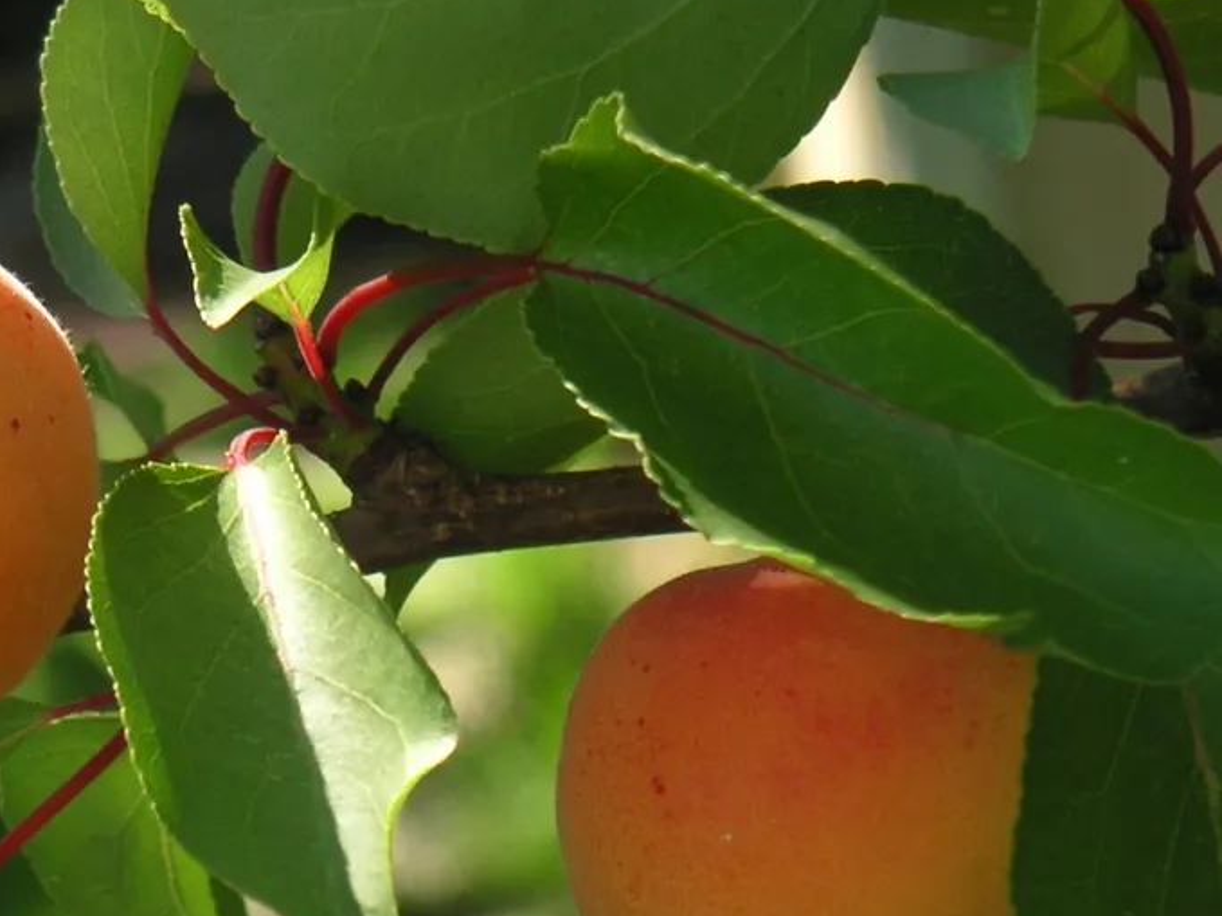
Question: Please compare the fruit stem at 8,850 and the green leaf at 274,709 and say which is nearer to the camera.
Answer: green leaf

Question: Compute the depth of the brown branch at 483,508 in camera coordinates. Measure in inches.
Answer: 11.0

